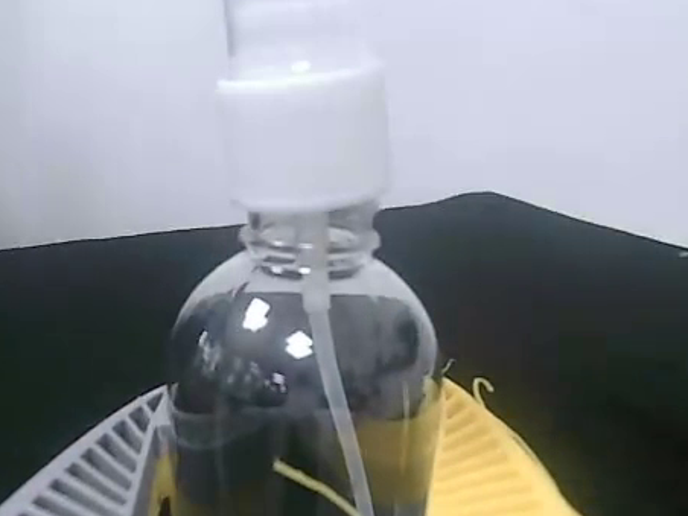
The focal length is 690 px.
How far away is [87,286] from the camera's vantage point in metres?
0.340

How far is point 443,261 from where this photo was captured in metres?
0.465

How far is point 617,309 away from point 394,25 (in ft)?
1.495

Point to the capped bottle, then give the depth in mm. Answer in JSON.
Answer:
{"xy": [296, 361], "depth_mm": 98}

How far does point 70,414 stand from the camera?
0.772 feet

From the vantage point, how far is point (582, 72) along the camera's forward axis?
2.185 ft

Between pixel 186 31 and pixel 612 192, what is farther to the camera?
pixel 186 31

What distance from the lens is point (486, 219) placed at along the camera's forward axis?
0.585 meters

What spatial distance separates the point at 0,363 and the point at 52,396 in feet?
0.109

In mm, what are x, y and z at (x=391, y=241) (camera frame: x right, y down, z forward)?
(33, -12, 490)

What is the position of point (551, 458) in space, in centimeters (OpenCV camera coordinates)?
(7.5, 7.3, 26.1)

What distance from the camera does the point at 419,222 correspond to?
1.804 feet

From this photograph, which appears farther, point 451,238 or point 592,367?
point 451,238

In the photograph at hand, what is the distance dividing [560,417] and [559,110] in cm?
45.5

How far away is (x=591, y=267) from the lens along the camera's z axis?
501mm

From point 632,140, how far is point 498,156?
12.5 centimetres

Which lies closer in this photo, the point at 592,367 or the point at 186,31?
the point at 592,367

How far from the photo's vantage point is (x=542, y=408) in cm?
29.6
